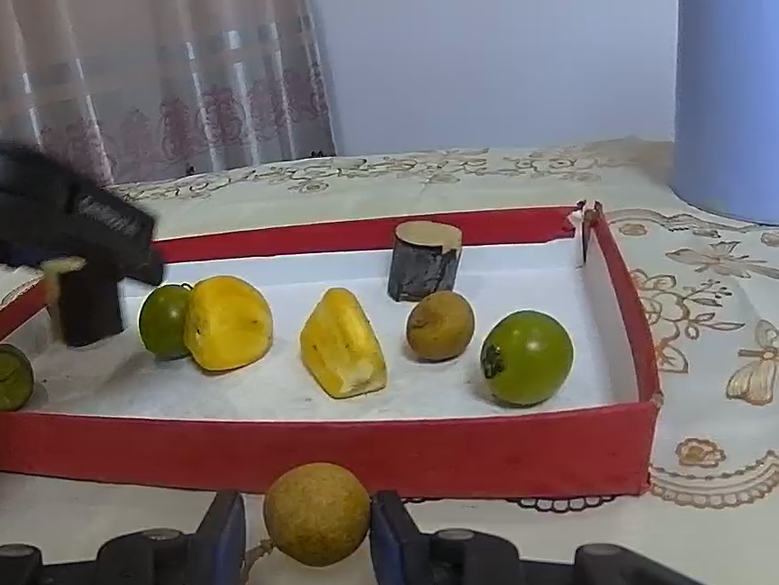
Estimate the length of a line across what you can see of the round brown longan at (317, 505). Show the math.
Real size ≈ 2.2 cm
Endpoints: (317, 462), (317, 567)
Size in the image = 567 - 462 = 105 px
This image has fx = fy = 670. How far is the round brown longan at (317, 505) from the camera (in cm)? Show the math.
Distance = focal length · real size / size in the image = 670 · 2.2 / 105 = 14.0 cm
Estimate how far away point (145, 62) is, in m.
1.128
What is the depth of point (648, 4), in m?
0.883
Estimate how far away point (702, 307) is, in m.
0.288
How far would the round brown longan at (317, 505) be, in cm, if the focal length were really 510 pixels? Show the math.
Distance = focal length · real size / size in the image = 510 · 2.2 / 105 = 10.7 cm
